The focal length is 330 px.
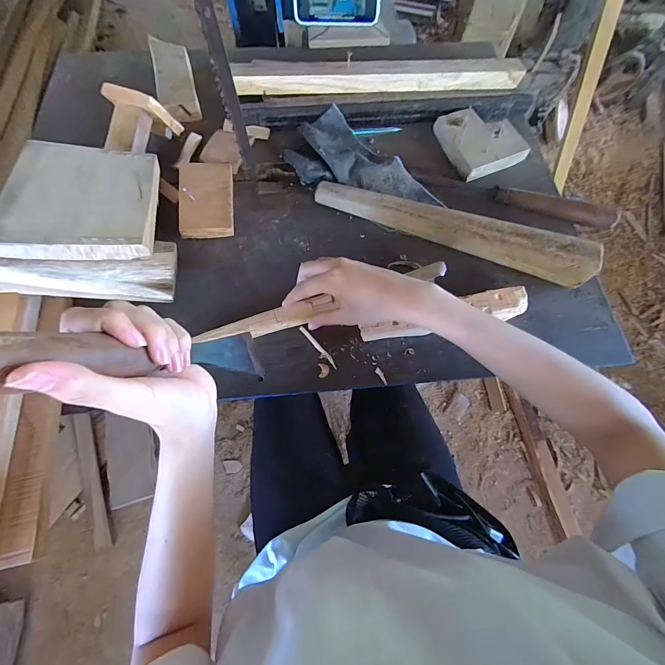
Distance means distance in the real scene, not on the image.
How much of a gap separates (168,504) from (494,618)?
241 mm

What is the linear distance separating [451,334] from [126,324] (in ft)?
0.889

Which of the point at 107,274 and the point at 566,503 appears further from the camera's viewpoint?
the point at 566,503

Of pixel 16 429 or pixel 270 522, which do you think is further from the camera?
pixel 270 522

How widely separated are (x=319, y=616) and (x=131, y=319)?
0.782ft

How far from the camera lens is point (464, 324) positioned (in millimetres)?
320

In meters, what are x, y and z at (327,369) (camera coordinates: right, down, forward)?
(-0.005, 0.042, 0.387)

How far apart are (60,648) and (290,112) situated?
53.67 inches

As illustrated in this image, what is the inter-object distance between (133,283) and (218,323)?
0.334 feet

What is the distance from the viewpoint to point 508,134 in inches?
19.90

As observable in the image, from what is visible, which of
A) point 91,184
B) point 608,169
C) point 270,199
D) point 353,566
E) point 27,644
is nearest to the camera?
point 353,566

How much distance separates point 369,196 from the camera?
17.43 inches

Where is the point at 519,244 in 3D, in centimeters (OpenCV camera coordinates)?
(22.8, -10.7, 40.8)

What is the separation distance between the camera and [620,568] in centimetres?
24.0

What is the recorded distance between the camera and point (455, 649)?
0.655 feet

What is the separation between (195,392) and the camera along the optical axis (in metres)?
0.236

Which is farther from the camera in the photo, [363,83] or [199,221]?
[363,83]

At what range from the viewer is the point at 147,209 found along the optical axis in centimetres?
39.2

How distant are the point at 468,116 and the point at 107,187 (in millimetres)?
517

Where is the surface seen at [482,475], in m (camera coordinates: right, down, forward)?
(0.478, 0.454, 1.065)

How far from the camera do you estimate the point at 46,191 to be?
1.220 feet

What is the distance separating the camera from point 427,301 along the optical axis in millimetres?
323

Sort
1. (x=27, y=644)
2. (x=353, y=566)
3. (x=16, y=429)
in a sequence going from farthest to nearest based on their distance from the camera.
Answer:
1. (x=27, y=644)
2. (x=16, y=429)
3. (x=353, y=566)
